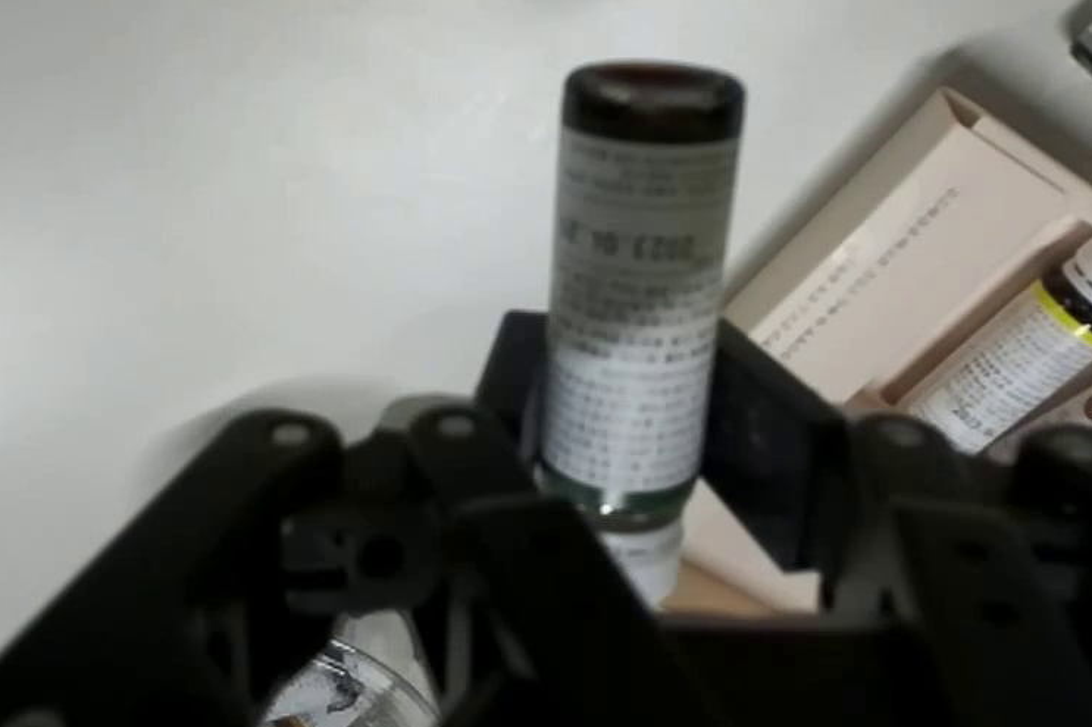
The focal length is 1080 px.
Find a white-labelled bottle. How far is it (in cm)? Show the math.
Position in the image: (641, 315)
Opposite edges: (548, 320), (716, 340)
Apparent span = √((716 - 548)² + (340 - 320)²) = 169 px
Physical span ≈ 2.3 cm
Distance from the camera = focal length · physical span / apparent span = 1080 · 2.3 / 169 = 14.7 cm
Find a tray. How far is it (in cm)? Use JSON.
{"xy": [873, 270], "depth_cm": 27.3}
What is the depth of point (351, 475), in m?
0.128
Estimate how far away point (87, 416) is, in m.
0.384
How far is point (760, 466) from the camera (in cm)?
14.2
